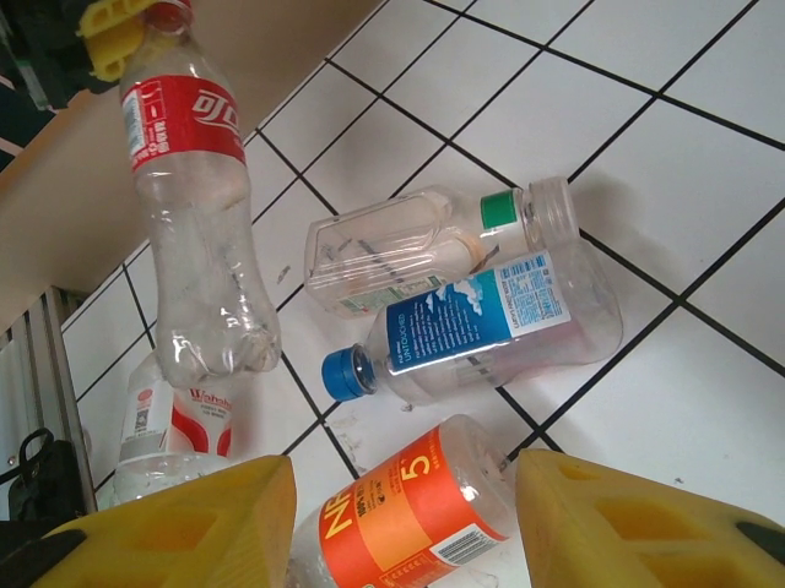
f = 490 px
If you measured the blue-labelled bottle at column 491, row 324 with a tape, what would you get along its longest side? 16.1 cm
Can you estimate how wide the blue-labelled bottle at column 491, row 324 actually is? 5.2 cm
Camera distance of the orange-labelled bottle at column 411, row 521? 20.7 cm
Find the distance between the blue-labelled bottle at column 491, row 324 and the camera. 23.3 cm
